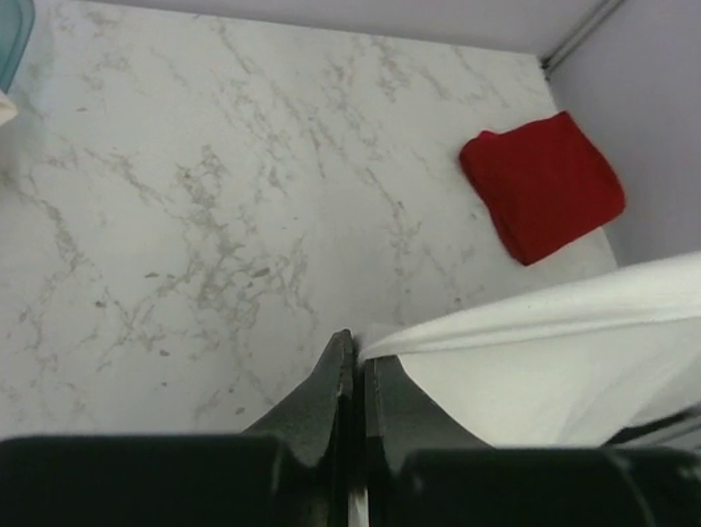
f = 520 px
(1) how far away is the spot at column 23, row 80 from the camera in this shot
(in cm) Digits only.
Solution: 62.5
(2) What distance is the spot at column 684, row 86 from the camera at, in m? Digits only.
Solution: 0.827
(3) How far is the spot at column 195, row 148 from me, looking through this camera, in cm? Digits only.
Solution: 67.5
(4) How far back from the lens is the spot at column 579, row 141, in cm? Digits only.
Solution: 88.9
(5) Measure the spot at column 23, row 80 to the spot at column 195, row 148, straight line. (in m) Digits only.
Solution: 0.207
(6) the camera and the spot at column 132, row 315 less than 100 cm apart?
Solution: Yes.
